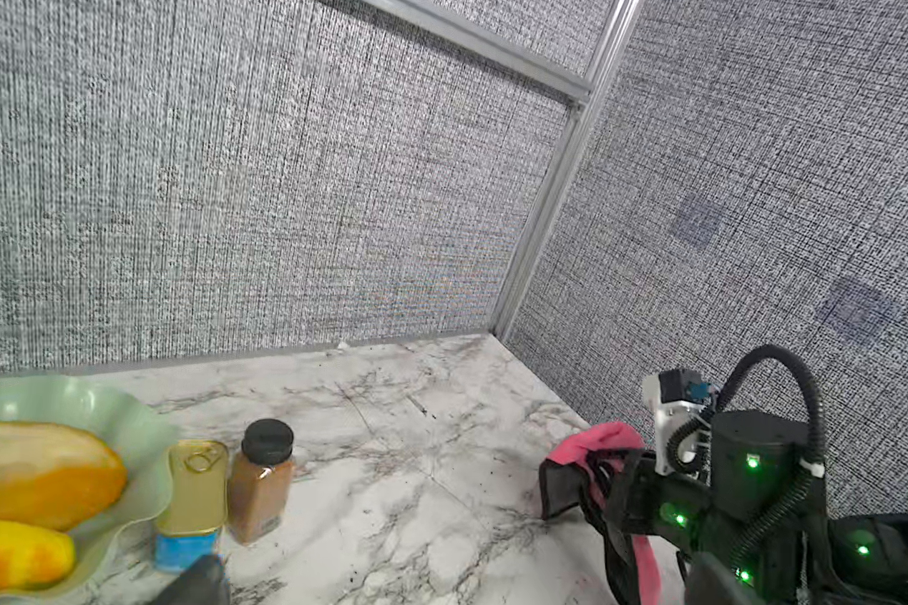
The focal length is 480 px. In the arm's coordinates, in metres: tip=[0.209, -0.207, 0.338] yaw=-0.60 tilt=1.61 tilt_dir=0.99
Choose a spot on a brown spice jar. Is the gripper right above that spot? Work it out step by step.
Brown spice jar: at (262, 481)
Spot straight below the gripper: below the picture
Offset right in the picture ≈ -0.079 m
Offset up in the picture ≈ 0.252 m
Picture right, in the arm's axes = (cos(yaw), sin(yaw)) = (cos(-0.60), sin(-0.60)) = (0.825, -0.565)
Picture up, in the arm's axes = (-sin(yaw), cos(yaw)) = (0.565, 0.825)
Move = offset right · picture right + offset up · picture up = -0.079 · (0.825, -0.565) + 0.252 · (0.565, 0.825) = (0.077, 0.253) m
Target = tip + move = (0.209, -0.207) + (0.077, 0.253) = (0.286, 0.046) m
Distance to move = √(0.077² + 0.253²) = 0.264 m
Lined up (within 0.02 m)? 0.264 ≥ 0.02, so no
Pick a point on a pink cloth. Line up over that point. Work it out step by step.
Pink cloth: at (593, 444)
Spot straight below the gripper: below the picture
Offset right in the picture ≈ 0.221 m
Offset up in the picture ≈ 0.324 m
Picture right, in the arm's axes = (cos(yaw), sin(yaw)) = (cos(-0.60), sin(-0.60)) = (0.825, -0.565)
Picture up, in the arm's axes = (-sin(yaw), cos(yaw)) = (0.565, 0.825)
Move = offset right · picture right + offset up · picture up = 0.221 · (0.825, -0.565) + 0.324 · (0.565, 0.825) = (0.365, 0.142) m
Target = tip + move = (0.209, -0.207) + (0.365, 0.142) = (0.574, -0.065) m
Distance to move = √(0.365² + 0.142²) = 0.392 m
Lined up before the move (within 0.02 m)? 0.392 ≥ 0.02, so no
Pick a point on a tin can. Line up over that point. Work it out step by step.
Tin can: at (195, 485)
Spot straight below the gripper: below the picture
Offset right in the picture ≈ -0.135 m
Offset up in the picture ≈ 0.257 m
Picture right, in the arm's axes = (cos(yaw), sin(yaw)) = (cos(-0.60), sin(-0.60)) = (0.825, -0.565)
Picture up, in the arm's axes = (-sin(yaw), cos(yaw)) = (0.565, 0.825)
Move = offset right · picture right + offset up · picture up = -0.135 · (0.825, -0.565) + 0.257 · (0.565, 0.825) = (0.034, 0.288) m
Target = tip + move = (0.209, -0.207) + (0.034, 0.288) = (0.243, 0.081) m
Distance to move = √(0.034² + 0.288²) = 0.290 m
Lined up before the move (within 0.02 m)? 0.290 ≥ 0.02, so no
